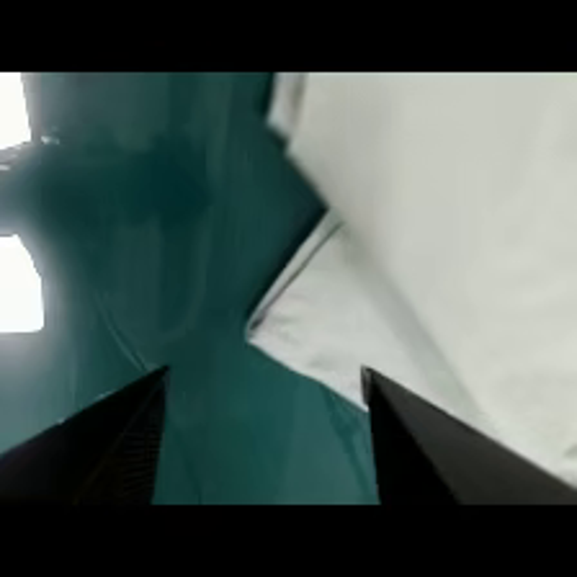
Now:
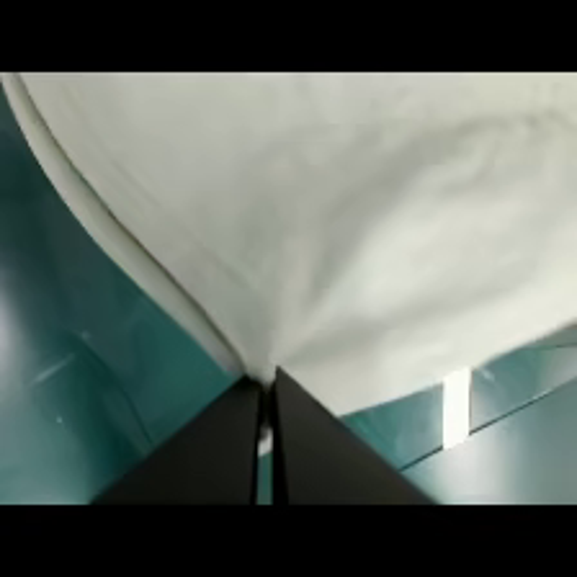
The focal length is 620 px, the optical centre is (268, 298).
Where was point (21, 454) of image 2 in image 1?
out of view
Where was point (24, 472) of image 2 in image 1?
out of view
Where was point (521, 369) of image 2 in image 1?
out of view
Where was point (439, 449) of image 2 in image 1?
out of view
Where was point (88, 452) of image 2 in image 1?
out of view
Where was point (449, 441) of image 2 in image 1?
out of view
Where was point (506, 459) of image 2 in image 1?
out of view
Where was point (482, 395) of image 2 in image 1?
out of view
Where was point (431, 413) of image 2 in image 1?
out of view
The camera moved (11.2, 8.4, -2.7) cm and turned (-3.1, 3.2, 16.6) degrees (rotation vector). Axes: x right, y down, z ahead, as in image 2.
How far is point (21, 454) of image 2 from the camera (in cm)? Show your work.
Match in image 1: out of view, so can't triangulate
Depth: about 36.5 cm
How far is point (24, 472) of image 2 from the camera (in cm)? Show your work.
Match in image 1: out of view, so can't triangulate
Depth: about 36.8 cm
